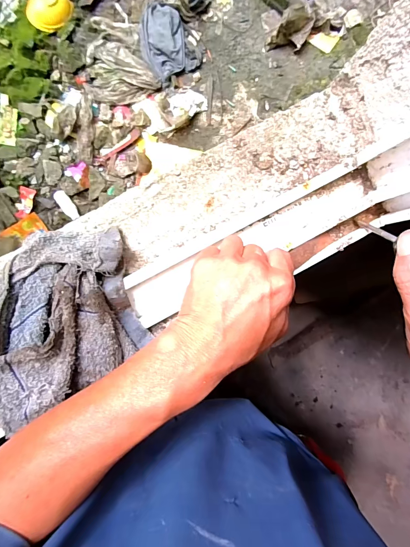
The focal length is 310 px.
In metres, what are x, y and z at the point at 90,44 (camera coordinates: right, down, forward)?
(-0.446, -0.890, 1.191)

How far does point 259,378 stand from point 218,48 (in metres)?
1.36

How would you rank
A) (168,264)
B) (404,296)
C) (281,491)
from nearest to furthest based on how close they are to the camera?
(404,296) < (281,491) < (168,264)

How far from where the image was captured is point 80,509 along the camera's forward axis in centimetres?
23.0

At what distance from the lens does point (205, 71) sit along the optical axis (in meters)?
1.23

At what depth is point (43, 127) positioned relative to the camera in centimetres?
119.2

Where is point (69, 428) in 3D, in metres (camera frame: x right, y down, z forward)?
(-0.099, 0.113, 0.223)

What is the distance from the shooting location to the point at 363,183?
1.167 feet

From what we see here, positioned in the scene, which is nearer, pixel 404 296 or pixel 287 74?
pixel 404 296

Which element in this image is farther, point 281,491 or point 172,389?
point 281,491

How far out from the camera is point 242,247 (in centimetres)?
27.7

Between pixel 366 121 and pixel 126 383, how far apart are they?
1.159 feet

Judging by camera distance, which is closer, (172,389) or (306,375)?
(172,389)

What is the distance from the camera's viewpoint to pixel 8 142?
118.3 cm

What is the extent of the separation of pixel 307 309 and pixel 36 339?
46.67 inches

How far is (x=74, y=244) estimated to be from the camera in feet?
0.96

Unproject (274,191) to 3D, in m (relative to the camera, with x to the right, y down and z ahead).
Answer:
(0.078, -0.092, 0.346)

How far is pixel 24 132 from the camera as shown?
117.4 centimetres

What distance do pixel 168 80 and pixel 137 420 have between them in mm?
1346

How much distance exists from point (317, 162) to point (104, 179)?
108.3 centimetres

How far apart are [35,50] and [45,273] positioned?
53.05 inches

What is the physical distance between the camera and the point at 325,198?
34.9cm

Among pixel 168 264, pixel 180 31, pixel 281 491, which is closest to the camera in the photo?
pixel 281 491
